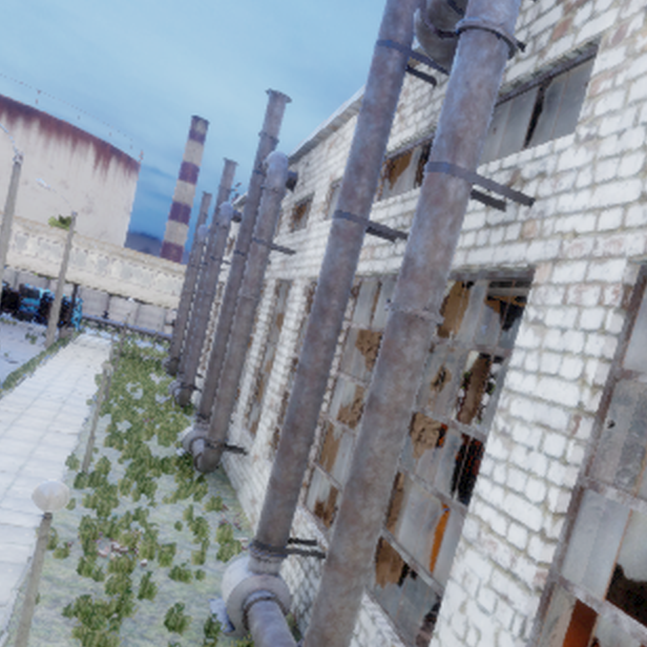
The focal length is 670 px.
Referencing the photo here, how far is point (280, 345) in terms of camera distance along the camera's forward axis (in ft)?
66.5

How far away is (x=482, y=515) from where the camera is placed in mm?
7186

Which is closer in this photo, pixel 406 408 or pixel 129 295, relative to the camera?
pixel 406 408

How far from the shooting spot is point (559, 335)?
22.1 feet

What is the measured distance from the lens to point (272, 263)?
984 inches

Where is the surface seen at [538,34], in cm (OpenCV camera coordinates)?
(285, -366, 919)

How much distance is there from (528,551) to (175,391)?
3227 cm

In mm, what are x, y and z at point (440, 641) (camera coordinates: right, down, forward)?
(1345, 3729, 7274)

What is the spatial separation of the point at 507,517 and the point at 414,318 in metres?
2.54

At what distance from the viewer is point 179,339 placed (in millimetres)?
47186

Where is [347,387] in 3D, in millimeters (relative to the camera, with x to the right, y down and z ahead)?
(602, 1520, 15466)

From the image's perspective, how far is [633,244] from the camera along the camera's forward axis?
6.04m

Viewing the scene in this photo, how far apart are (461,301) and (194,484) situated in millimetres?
12142

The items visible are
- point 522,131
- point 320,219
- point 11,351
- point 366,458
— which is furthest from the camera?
point 11,351

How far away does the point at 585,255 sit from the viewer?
265 inches

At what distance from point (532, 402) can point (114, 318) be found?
76.7 m

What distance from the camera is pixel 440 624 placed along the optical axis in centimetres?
738

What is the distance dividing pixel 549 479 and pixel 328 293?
627 cm

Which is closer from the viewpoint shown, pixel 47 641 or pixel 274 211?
pixel 47 641

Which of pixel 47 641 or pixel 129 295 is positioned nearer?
pixel 47 641

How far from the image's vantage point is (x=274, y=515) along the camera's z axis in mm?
11687

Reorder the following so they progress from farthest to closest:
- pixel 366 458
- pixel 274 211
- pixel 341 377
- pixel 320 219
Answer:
1. pixel 274 211
2. pixel 320 219
3. pixel 341 377
4. pixel 366 458

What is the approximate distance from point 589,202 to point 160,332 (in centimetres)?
7375
